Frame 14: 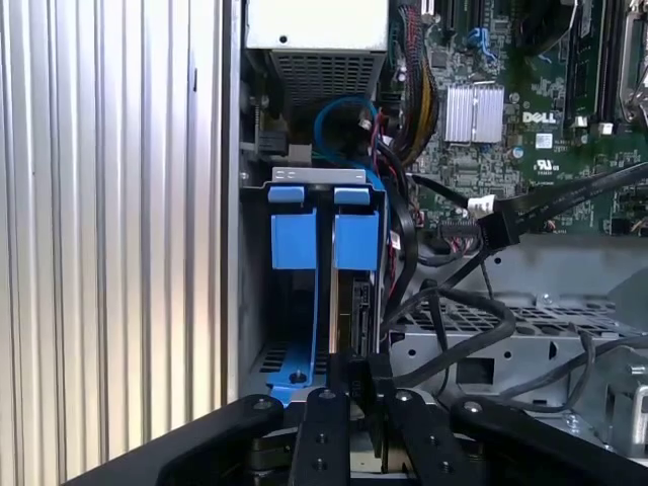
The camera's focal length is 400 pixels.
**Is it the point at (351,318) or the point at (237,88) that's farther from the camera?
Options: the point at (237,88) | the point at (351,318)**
the point at (351,318)

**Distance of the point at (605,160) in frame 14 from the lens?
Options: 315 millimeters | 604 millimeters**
315 millimeters

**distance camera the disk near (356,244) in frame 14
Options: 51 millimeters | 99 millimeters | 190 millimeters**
190 millimeters

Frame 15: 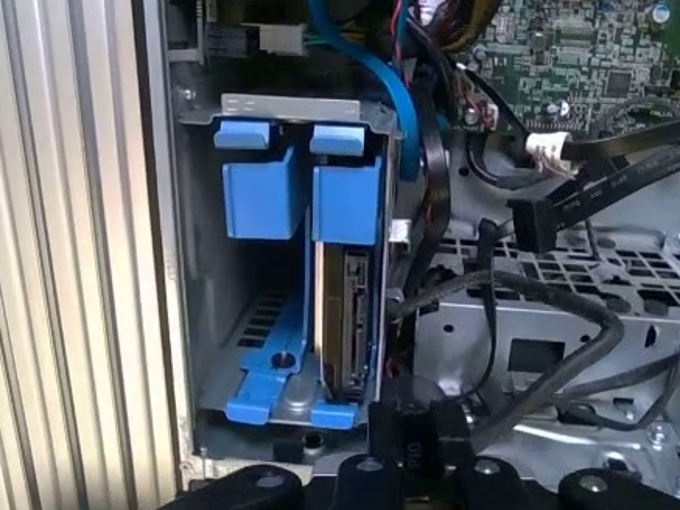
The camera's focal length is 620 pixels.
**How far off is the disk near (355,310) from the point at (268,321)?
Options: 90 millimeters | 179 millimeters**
90 millimeters

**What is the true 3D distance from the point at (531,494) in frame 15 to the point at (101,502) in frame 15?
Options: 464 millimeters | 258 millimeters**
464 millimeters

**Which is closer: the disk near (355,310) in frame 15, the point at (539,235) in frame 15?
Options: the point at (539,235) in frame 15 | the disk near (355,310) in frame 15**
the point at (539,235) in frame 15

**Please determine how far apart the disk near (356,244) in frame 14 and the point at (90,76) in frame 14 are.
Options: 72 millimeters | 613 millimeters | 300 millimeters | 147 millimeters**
300 millimeters

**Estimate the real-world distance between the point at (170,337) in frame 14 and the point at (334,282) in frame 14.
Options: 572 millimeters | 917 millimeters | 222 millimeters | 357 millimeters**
222 millimeters

